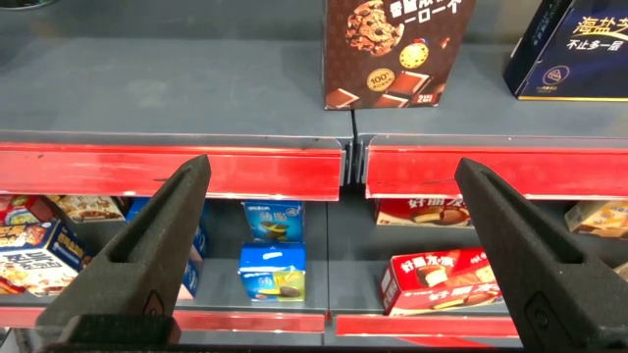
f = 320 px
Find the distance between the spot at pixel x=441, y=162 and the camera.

In camera coordinates, the spot at pixel x=441, y=162 has a depth of 24.1 cm.

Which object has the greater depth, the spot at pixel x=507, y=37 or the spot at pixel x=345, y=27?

Of the pair the spot at pixel x=507, y=37 and the spot at pixel x=345, y=27, the one farther out is the spot at pixel x=507, y=37.

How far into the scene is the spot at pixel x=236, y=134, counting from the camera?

The camera is separated from the spot at pixel x=236, y=134 by 24.3 cm.

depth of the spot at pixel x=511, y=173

The distance between the lens and the spot at pixel x=511, y=173 is 24.6 cm.

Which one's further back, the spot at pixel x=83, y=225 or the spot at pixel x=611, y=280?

Of the spot at pixel x=83, y=225 and the spot at pixel x=611, y=280, the camera is farther from the spot at pixel x=83, y=225.

